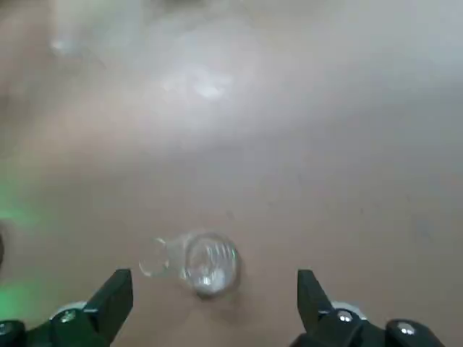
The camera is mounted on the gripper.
Input: Under 12 cm from my fingertips to the round flask near x=210, y=264?
[A] Yes
[B] No
Output: [B]
